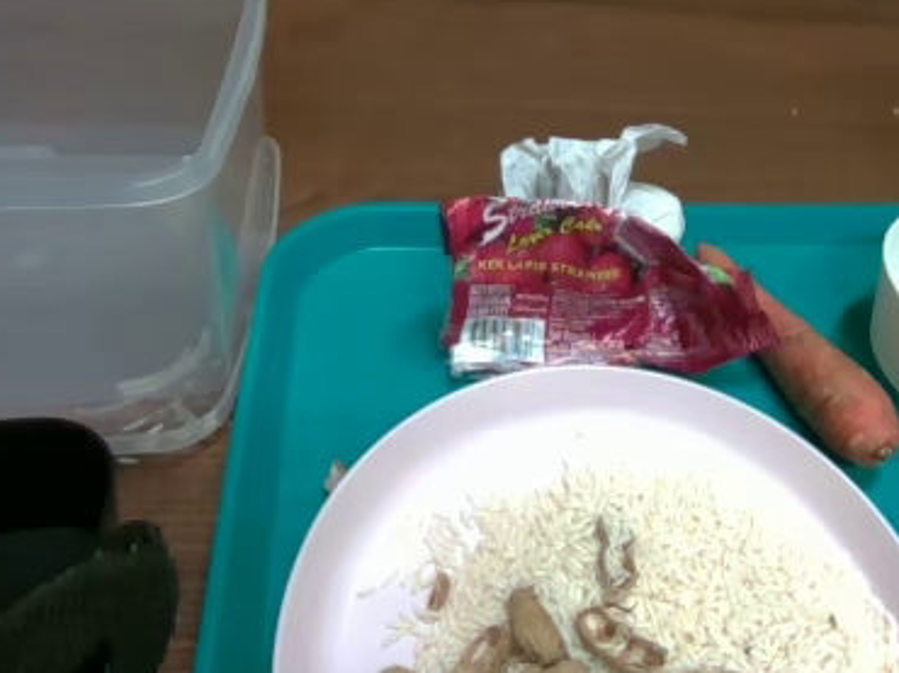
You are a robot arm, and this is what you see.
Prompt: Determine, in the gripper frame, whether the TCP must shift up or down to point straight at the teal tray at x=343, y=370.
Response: To aim directly at the teal tray at x=343, y=370, the end effector must shift, in its own frame, down.

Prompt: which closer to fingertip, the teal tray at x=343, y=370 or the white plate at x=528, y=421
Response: It would be the white plate.

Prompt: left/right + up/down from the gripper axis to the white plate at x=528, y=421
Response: Shift 0.9 cm to the left and 8.9 cm down.

